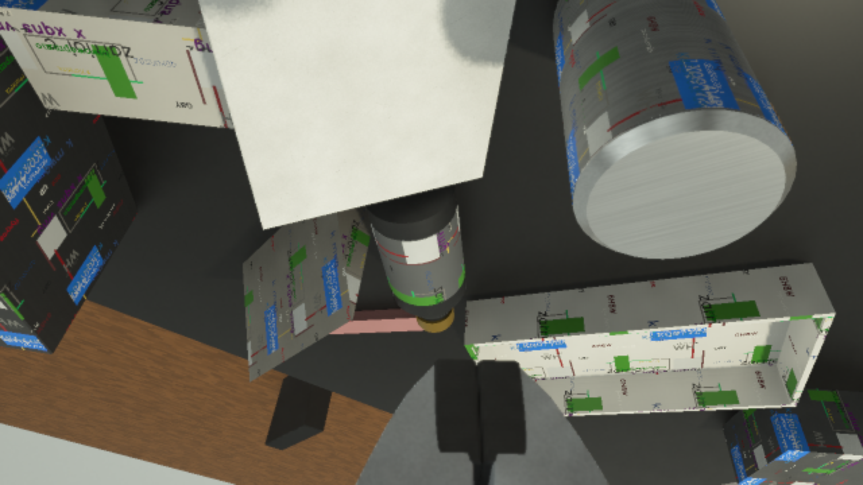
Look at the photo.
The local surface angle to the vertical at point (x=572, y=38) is 0 deg.
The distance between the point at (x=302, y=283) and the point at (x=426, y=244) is 0.10 meters.
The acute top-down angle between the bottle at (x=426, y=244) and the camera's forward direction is 11 deg.
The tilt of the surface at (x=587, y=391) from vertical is 0 deg.
